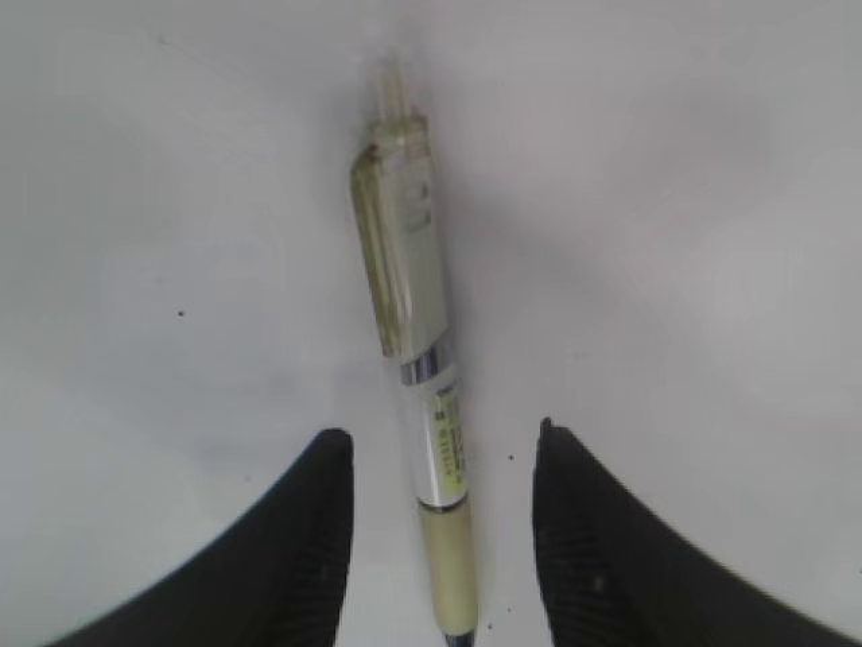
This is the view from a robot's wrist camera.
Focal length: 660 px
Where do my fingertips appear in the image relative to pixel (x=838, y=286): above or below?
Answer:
Below
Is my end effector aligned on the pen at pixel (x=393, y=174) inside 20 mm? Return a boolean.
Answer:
False
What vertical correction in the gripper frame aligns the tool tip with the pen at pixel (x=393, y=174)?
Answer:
Up by 51 mm
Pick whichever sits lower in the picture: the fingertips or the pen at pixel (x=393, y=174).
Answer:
The fingertips
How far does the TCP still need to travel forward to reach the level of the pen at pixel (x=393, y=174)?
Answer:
Approximately 20 mm
